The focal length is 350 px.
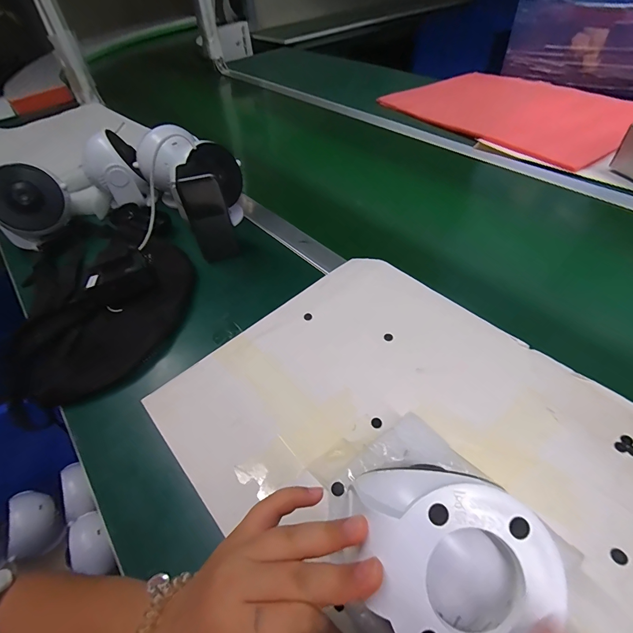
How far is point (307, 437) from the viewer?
0.332 meters

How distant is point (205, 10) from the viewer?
1.137 meters

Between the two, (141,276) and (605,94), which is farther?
(605,94)

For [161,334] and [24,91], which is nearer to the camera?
[161,334]

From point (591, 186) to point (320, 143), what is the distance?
151.7cm

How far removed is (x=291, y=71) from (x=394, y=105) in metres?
0.775

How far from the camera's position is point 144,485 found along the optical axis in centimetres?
31.8

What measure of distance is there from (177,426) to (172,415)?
1.5 centimetres

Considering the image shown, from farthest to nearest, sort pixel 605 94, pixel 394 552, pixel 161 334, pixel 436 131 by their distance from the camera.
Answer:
pixel 605 94
pixel 436 131
pixel 161 334
pixel 394 552

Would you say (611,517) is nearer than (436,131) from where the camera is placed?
Yes

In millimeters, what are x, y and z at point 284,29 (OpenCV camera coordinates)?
(-169, -1514, 1856)

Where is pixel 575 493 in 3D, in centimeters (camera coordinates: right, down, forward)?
(21.3, 14.6, 29.0)

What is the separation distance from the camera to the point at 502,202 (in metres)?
1.234

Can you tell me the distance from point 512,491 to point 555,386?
0.122 meters

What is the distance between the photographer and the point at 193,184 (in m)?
0.443

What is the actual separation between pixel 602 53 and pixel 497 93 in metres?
0.226

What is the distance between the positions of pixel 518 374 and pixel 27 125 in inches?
54.97

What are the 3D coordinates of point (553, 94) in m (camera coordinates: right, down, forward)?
(0.605, -0.568, 0.898)

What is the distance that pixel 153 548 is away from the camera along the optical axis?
0.932 feet

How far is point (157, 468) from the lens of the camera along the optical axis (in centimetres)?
32.6

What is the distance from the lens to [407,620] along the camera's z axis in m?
0.163

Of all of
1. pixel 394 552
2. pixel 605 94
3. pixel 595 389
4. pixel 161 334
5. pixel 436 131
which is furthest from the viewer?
pixel 605 94

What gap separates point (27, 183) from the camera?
540 mm
